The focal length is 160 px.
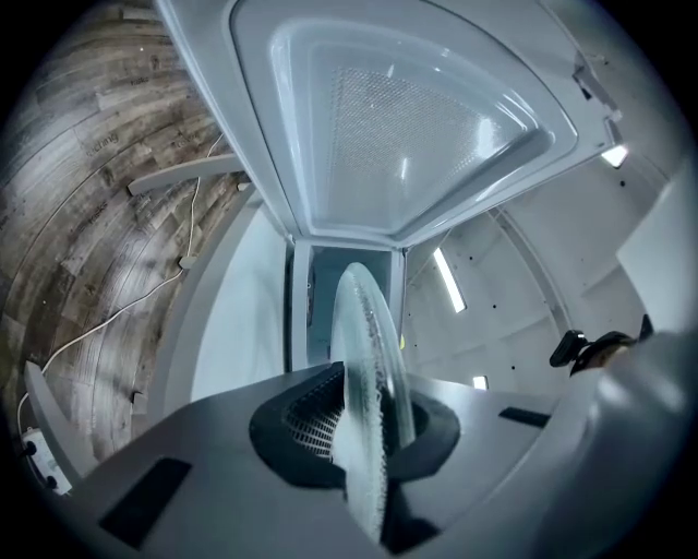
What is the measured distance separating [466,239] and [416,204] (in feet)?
11.363

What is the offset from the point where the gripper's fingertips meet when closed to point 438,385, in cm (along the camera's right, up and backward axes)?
(3.7, 0.1, 4.3)

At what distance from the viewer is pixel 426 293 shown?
3907mm

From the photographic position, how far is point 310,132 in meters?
0.084

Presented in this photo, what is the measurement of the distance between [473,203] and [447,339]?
12.521 ft

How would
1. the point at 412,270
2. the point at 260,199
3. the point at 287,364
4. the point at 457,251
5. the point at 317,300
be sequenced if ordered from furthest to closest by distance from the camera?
the point at 412,270 → the point at 457,251 → the point at 317,300 → the point at 287,364 → the point at 260,199

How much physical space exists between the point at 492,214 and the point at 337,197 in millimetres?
3279

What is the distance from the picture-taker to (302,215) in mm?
204

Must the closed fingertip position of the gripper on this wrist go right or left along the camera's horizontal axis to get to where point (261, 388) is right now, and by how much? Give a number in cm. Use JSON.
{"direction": "left", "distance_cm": 5.1}

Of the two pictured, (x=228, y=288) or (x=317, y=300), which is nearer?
(x=228, y=288)

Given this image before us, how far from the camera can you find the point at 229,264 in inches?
4.98

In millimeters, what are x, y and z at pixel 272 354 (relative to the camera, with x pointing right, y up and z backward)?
(-129, -126, -249)

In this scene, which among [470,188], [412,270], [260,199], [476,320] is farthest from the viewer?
[412,270]

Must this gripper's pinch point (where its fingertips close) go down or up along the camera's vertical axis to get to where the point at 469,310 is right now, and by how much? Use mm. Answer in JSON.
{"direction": "down", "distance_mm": 532}

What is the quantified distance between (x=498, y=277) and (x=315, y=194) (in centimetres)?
315.0

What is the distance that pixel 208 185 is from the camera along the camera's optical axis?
79.1 centimetres

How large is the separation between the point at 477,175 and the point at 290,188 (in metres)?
0.173

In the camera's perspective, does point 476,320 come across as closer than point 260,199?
No

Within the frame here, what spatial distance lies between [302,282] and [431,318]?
4.052 metres

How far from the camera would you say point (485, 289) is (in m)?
2.366

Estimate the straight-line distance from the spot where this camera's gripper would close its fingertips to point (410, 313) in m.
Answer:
4.821

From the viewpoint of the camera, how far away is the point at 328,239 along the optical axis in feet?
1.008

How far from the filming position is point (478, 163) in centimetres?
9.3

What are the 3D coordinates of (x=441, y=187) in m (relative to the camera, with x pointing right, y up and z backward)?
(0.091, 0.092, -0.137)

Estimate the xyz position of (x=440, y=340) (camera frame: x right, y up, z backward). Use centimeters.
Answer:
(204.9, -135.7, -328.9)

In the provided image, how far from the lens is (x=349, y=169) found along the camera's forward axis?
0.126m
